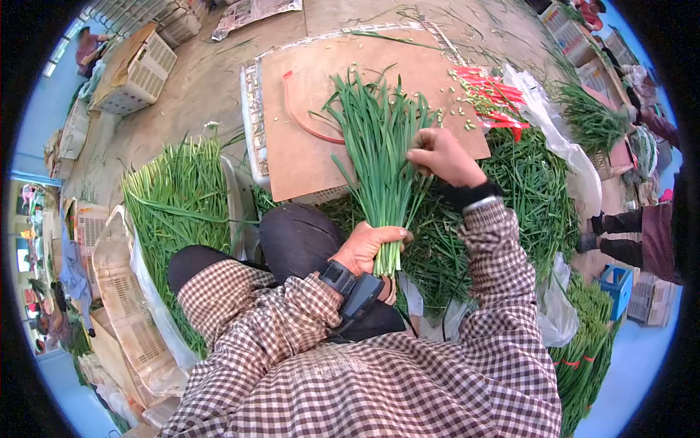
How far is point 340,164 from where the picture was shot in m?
0.40

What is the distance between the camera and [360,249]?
0.33 metres

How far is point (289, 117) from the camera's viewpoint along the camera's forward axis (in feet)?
1.35

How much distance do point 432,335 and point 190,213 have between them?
0.87 metres

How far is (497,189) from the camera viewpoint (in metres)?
0.53

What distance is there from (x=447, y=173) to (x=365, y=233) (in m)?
0.15

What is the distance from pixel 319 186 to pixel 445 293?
556mm

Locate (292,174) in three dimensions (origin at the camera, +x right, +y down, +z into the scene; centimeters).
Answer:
(-10.8, -9.7, 41.5)

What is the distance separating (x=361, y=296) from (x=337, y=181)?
0.21 metres

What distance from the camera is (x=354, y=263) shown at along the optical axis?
0.33 m

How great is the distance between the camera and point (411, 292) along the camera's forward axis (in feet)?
2.35

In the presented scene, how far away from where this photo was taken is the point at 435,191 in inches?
23.98

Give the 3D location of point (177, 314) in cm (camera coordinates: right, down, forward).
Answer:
(-46.7, 24.5, 44.3)

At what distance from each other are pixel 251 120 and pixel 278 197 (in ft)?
0.65

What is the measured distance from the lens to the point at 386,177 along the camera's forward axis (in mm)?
359

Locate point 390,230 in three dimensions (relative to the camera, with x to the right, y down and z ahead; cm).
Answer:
(6.2, 0.9, 33.2)

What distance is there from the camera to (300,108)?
411 mm
